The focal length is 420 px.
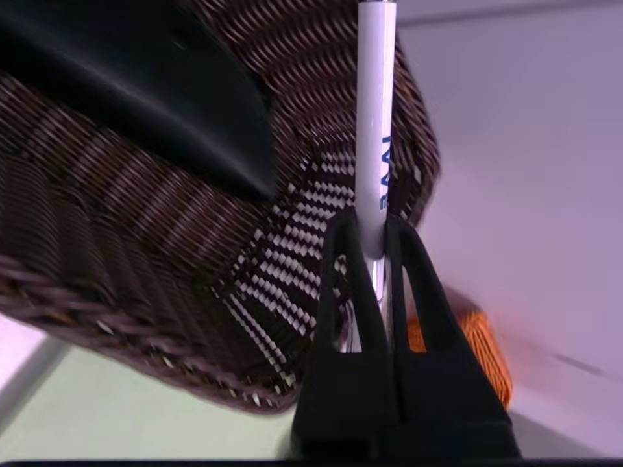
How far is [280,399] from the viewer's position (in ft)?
0.734

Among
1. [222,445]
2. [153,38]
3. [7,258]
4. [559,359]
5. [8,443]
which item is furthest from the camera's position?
[559,359]

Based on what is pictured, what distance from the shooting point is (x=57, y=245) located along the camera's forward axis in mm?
156

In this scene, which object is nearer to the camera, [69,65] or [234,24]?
[69,65]

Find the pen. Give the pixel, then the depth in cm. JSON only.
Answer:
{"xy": [374, 117], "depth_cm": 10.9}

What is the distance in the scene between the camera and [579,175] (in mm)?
237

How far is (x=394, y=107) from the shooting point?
239 mm

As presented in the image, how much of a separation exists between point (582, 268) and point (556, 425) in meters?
0.529

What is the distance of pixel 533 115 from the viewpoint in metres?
0.221

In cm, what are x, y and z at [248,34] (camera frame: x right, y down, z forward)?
(-3.6, -11.6, 24.7)

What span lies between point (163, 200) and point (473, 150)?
0.196m

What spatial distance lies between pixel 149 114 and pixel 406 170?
0.507 feet

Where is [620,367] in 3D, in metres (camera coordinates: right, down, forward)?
(0.312, 0.135, 0.399)

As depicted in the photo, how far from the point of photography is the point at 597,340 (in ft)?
1.250

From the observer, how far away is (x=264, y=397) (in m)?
0.214

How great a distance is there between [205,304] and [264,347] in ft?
0.140

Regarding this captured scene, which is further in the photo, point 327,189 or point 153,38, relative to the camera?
point 327,189

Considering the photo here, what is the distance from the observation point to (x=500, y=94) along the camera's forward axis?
0.728 feet
